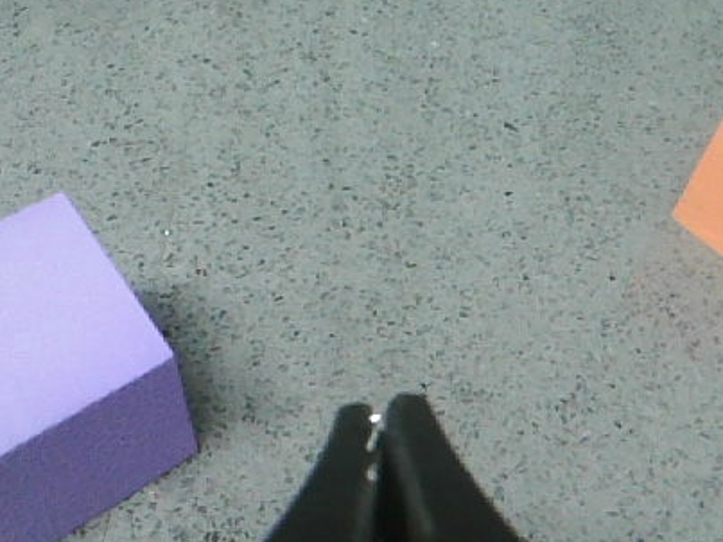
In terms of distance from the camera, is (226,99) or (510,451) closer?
(510,451)

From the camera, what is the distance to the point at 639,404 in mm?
281

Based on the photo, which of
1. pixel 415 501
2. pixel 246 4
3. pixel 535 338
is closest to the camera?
pixel 415 501

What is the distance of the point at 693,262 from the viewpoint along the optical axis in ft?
1.02

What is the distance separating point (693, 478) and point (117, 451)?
6.59 inches

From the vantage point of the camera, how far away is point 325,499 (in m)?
0.09

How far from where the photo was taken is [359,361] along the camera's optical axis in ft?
0.93

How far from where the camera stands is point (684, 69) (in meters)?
0.37

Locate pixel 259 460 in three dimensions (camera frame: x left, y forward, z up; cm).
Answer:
(3.0, 26.4, -5.5)

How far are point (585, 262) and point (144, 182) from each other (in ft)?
0.52

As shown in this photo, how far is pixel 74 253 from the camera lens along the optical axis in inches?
8.98

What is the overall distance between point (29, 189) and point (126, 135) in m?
0.04

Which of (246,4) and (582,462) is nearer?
(582,462)

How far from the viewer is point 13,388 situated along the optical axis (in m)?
0.21

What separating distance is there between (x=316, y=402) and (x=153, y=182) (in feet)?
0.34

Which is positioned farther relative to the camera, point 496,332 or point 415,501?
point 496,332

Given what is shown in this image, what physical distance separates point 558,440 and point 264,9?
0.21 meters

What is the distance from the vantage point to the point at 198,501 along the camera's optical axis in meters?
0.26

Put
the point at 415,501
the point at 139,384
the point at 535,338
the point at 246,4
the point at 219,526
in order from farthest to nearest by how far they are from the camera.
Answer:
the point at 246,4 → the point at 535,338 → the point at 219,526 → the point at 139,384 → the point at 415,501

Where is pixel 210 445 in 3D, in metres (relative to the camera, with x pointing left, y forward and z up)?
(0.044, 0.265, -0.051)

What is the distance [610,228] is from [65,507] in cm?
20.1

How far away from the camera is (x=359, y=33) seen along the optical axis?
14.39 inches

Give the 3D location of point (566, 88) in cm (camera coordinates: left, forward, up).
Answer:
(-8.3, 35.6, 7.4)
